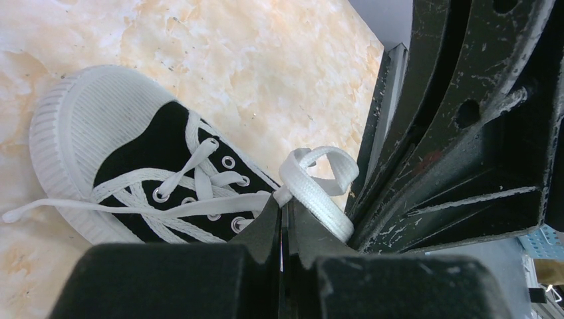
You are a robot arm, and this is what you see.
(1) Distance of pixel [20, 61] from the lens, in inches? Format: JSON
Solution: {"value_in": 6.7}
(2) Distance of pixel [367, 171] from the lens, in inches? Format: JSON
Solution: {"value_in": 14.7}
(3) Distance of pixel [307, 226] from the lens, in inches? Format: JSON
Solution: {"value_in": 3.8}
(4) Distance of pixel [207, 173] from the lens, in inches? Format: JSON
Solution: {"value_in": 6.6}
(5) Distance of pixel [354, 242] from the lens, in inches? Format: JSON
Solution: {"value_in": 4.8}
